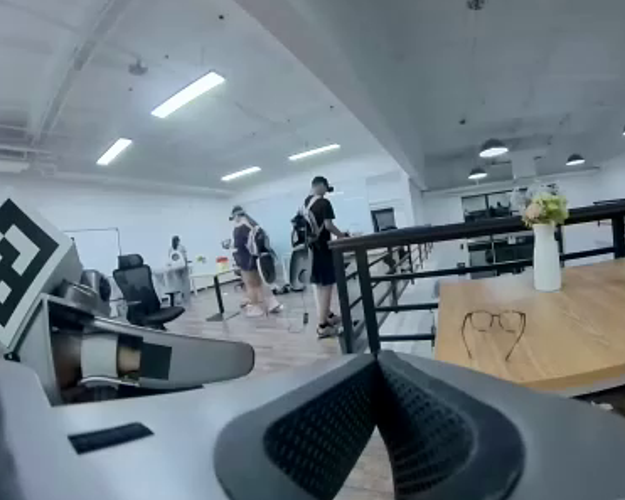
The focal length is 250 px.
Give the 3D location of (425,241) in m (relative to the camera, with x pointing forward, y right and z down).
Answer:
(1.192, 0.564, -0.037)

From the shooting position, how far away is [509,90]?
2.919 m

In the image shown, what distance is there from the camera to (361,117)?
2.238m

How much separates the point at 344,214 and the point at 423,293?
2.940m

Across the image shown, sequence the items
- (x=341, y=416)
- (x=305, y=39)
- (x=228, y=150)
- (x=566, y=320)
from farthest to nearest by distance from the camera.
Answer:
1. (x=228, y=150)
2. (x=305, y=39)
3. (x=566, y=320)
4. (x=341, y=416)

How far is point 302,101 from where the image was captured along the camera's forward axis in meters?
4.247

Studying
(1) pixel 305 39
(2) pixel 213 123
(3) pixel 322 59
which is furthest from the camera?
(2) pixel 213 123

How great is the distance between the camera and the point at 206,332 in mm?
3374

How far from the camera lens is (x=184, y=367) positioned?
14.4 centimetres

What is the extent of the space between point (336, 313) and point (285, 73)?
352.8 centimetres

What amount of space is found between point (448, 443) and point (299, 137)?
607.6 cm

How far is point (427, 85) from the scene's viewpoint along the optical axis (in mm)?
3154

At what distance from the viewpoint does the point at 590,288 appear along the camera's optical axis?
0.501m

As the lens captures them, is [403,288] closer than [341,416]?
No

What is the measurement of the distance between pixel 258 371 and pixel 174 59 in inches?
151.67

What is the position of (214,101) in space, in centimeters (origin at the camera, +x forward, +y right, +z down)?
(391.7, -174.4, -241.3)

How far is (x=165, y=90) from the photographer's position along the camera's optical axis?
341.6 cm

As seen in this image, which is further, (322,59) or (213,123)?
(213,123)

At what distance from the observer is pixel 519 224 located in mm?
930

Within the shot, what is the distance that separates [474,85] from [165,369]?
4674 millimetres

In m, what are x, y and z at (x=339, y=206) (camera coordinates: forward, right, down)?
(5.735, 0.595, -0.997)

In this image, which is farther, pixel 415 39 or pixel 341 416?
pixel 415 39

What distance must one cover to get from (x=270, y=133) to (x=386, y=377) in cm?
583.0
